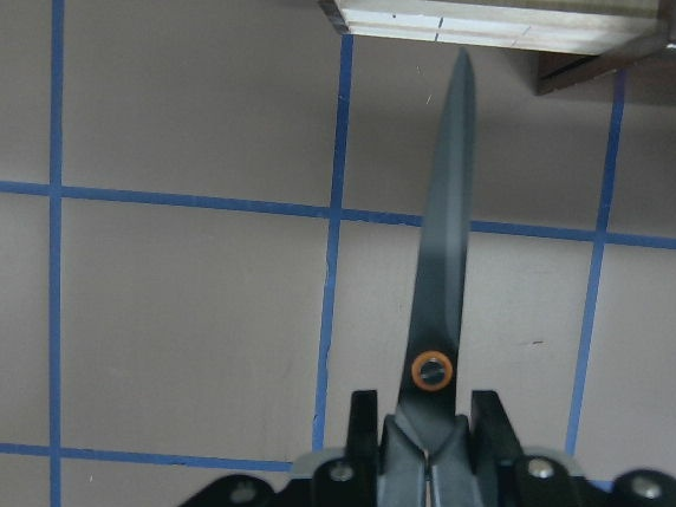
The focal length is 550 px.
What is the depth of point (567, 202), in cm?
48.7
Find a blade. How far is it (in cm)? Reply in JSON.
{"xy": [423, 413], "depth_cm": 14.2}
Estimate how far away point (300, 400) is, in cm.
50.3
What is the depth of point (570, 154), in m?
0.481
